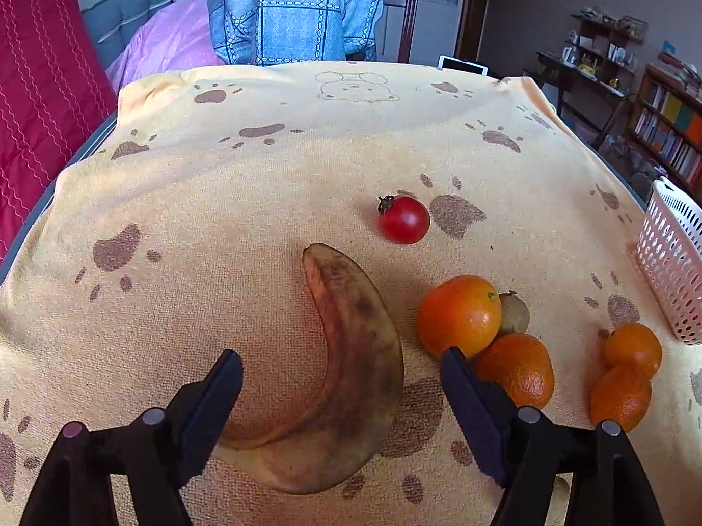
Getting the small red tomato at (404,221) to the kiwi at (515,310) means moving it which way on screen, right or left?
right
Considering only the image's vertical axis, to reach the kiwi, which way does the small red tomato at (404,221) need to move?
down
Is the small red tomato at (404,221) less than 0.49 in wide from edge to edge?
No
